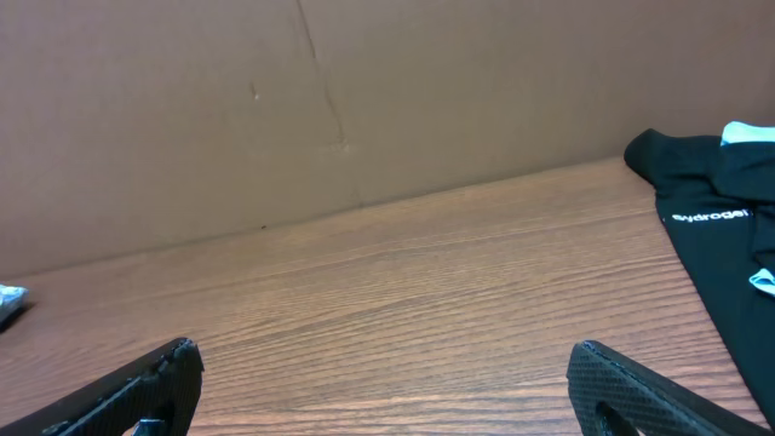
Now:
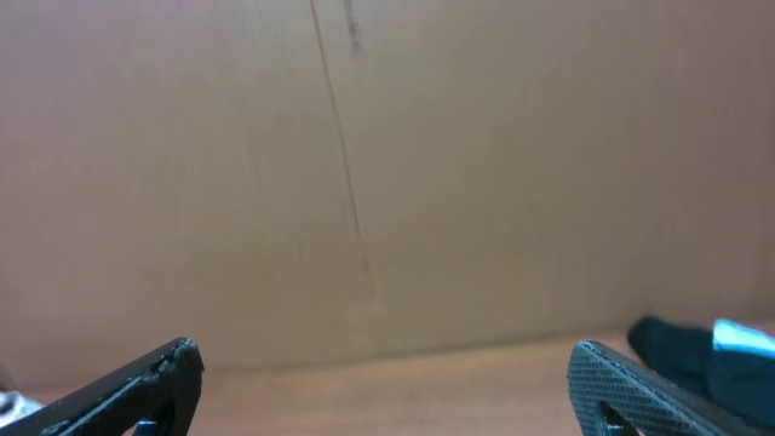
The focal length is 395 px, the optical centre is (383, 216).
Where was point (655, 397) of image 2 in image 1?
on the gripper
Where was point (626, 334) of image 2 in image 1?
[623, 154]
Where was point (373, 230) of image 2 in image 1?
[329, 55]
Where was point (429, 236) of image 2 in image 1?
[395, 56]
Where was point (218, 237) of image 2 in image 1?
[149, 84]
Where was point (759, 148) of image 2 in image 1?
out of view
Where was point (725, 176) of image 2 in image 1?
out of view
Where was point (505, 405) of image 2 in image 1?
[489, 231]
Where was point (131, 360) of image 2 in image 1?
[92, 242]
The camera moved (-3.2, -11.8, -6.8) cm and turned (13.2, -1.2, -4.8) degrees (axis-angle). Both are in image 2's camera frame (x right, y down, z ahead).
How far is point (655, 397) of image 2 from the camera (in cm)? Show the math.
Same point in image 1: it moves with the camera, so can't triangulate
Depth by eye ≈ 6.6 cm
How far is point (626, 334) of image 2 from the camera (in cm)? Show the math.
Same point in image 1: (623, 154)
Lens distortion: small
With the camera's turn undone = (623, 154) rotated by (-13.2, 1.2, 4.8) degrees = (634, 266)
Disparity in y = 266 − 334 = -68 px
Pixels from centre = 266 − 216 = 50 px
Depth = (focal length × move down − pixels from centre × move ahead) ÷ disparity = (395 × (-11.8) − 50 × (-6.8)) ÷ (-68) = (-4661 − (-340)) ÷ (-68) = -4321 ÷ (-68) = 63.5 cm
